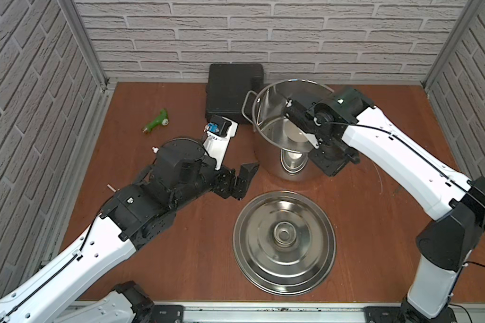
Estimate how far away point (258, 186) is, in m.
0.97
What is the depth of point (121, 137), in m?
1.09
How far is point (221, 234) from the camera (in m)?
0.89
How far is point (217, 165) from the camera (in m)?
0.62
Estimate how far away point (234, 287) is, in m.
0.81
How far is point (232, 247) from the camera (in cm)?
86.3
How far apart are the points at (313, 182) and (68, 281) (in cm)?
68.9
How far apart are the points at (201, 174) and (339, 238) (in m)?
0.48
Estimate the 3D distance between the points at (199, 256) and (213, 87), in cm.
53.4
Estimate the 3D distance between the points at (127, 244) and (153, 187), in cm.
9.3
